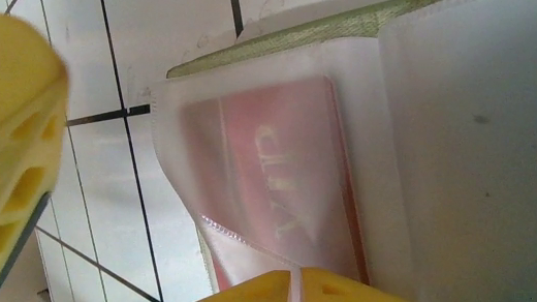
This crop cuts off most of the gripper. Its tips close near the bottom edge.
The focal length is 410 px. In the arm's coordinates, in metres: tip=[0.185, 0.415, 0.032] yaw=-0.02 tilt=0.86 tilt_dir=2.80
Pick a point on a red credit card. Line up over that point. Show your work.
Red credit card: at (276, 173)
Going straight down, the gripper lands at: (329, 273)
Gap right in the picture ≈ -0.018 m
Gap up in the picture ≈ 0.022 m
Picture right, in the arm's axes = (cos(yaw), sin(yaw)) = (cos(-0.02), sin(-0.02)) = (1.000, -0.020)
Picture up, in the arm's axes = (-sin(yaw), cos(yaw)) = (0.020, 1.000)
Move = gap right * picture right + gap up * picture up = -0.018 * (1.000, -0.020) + 0.022 * (0.020, 1.000) = (-0.018, 0.022) m
New position = tip + move = (0.185, 0.415) + (-0.018, 0.022) = (0.167, 0.437) m
Length of the move = sqrt((-0.018)^2 + 0.022^2) = 0.028 m
Lined up to begin with (within 0.02 m)? 0.028 >= 0.02, so no
